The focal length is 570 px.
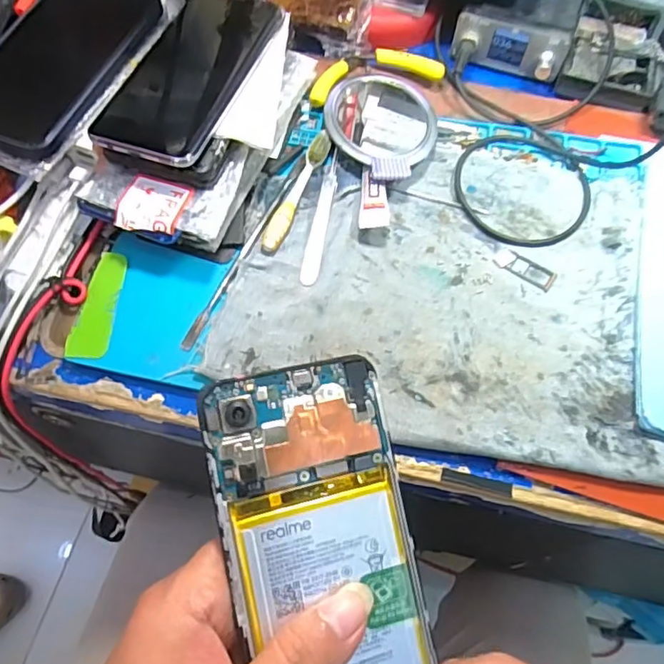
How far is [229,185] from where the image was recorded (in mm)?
358

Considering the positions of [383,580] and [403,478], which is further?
[403,478]

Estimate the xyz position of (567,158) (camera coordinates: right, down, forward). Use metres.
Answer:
(0.172, -0.127, 0.414)

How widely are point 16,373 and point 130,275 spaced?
0.292 ft

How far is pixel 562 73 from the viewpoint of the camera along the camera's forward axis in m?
0.45

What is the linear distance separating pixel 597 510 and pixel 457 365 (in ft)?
0.36

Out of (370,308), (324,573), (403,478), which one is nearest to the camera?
(324,573)

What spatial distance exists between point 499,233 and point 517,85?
0.16m

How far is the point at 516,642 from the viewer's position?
1.613 ft

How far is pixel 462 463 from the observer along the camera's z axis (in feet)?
1.07

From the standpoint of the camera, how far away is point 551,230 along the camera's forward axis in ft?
1.28

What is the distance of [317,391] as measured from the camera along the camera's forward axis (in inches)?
8.65

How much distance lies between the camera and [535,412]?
331 millimetres

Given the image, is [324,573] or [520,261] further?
[520,261]

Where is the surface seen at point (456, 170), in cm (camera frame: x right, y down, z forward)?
(8.9, -11.5, 40.7)

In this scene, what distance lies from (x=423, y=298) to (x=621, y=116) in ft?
0.79

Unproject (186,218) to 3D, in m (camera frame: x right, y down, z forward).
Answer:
(-0.088, -0.069, 0.345)

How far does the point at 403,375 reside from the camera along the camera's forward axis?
0.34 metres

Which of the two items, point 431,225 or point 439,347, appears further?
point 431,225

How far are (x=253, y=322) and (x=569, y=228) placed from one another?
8.83 inches

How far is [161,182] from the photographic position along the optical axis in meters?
0.35

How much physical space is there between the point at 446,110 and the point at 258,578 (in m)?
0.38

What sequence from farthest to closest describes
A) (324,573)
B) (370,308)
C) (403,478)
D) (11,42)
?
(11,42), (370,308), (403,478), (324,573)
